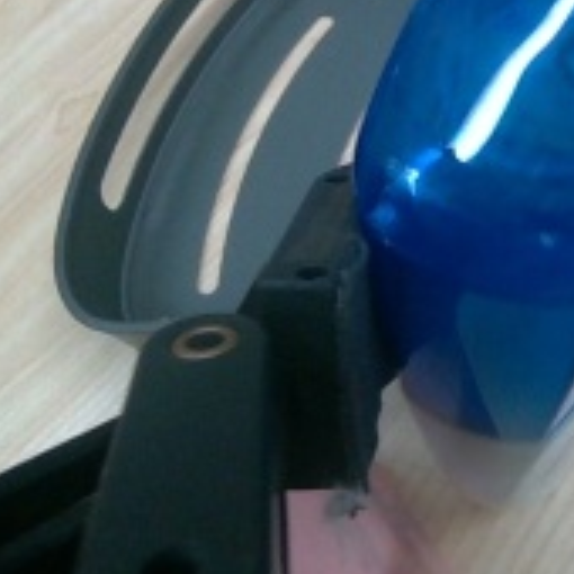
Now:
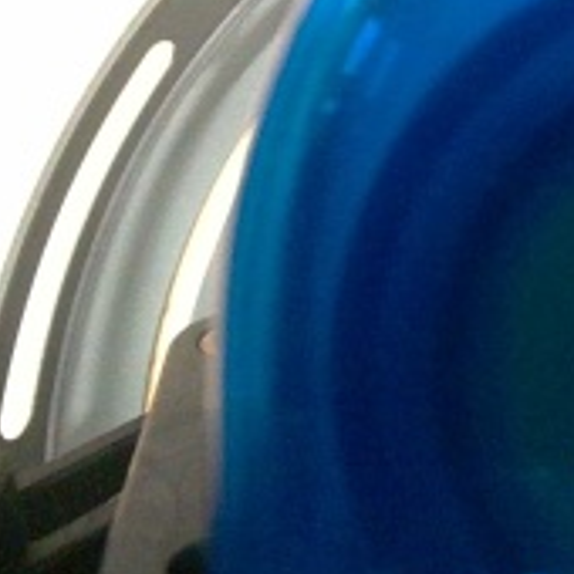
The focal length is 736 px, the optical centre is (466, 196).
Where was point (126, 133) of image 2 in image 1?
[221, 17]
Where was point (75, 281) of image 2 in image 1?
[168, 122]
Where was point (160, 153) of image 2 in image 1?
[244, 40]
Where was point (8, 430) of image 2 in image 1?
[103, 197]
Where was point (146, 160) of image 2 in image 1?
[233, 44]
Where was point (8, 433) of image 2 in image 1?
[102, 199]
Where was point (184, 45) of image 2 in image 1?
out of view
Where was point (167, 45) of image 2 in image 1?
out of view
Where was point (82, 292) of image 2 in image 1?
[172, 132]
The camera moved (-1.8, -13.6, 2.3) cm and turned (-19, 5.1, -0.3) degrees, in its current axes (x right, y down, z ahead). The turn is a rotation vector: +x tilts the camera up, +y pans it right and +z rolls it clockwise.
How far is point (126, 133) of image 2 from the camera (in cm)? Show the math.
In image 1: (221, 17)
Lens distortion: small
With the camera's turn undone = (221, 17) rotated by (19, -5.1, 0.3) degrees = (101, -292)
Disparity in y = -292 - 133 = -425 px
Pixels from centre = -292 - 196 = -488 px
Depth = (focal length * move down - pixels from centre * move ahead) / disparity = (736 * (-13.6) - (-488) * 2.3) / (-425) = (-10009.6 - (-1122.4)) / (-425) = -8887.2 / (-425) = 20.9 cm
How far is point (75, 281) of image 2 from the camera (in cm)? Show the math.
In image 1: (168, 122)
Lens distortion: small
With the camera's turn undone = (168, 122) rotated by (19, -5.1, 0.3) degrees = (55, -155)
Disparity in y = -155 - 281 = -436 px
Pixels from centre = -155 - 196 = -351 px
Depth = (focal length * move down - pixels from centre * move ahead) / disparity = (736 * (-13.6) - (-351) * 2.3) / (-436) = (-10009.6 - (-807.3)) / (-436) = -9202.3 / (-436) = 21.1 cm
